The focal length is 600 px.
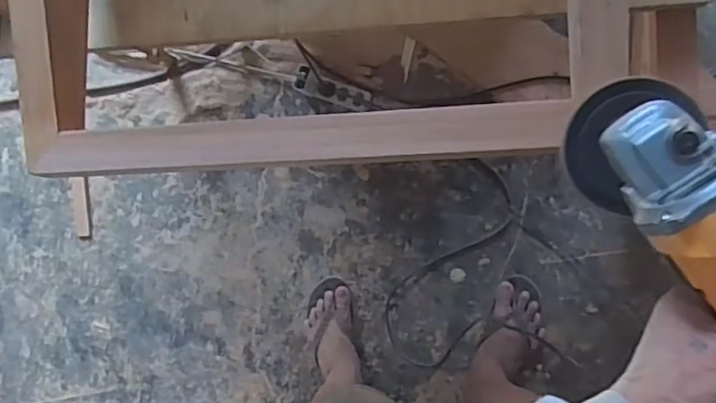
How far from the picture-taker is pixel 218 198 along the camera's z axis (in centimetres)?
130.5

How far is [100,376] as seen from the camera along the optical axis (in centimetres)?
136.3

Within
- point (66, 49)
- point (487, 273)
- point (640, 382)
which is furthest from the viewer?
point (487, 273)

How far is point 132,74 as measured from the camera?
1.345m

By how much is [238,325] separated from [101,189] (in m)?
0.438

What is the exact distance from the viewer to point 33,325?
1.387 metres

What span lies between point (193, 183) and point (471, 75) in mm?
632

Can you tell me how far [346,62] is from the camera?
3.977 ft

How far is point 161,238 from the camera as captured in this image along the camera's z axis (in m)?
1.325

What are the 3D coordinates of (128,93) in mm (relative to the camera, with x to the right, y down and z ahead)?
(-506, -238, 1333)

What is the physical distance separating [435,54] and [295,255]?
1.656ft

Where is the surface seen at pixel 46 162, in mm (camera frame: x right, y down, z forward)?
(-265, -33, 514)

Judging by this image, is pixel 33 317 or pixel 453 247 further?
pixel 33 317

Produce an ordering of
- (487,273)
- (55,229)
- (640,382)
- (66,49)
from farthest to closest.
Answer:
1. (55,229)
2. (487,273)
3. (66,49)
4. (640,382)

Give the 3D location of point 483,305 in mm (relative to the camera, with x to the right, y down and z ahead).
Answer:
(251, 207, 1198)

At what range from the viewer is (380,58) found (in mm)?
1214

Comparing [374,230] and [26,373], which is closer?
[374,230]

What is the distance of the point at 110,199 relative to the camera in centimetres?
135.6

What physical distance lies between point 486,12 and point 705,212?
0.268 m

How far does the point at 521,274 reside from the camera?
1.174m

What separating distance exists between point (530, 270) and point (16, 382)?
46.41 inches

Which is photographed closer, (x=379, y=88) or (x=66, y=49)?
(x=66, y=49)

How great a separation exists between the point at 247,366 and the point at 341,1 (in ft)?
3.133
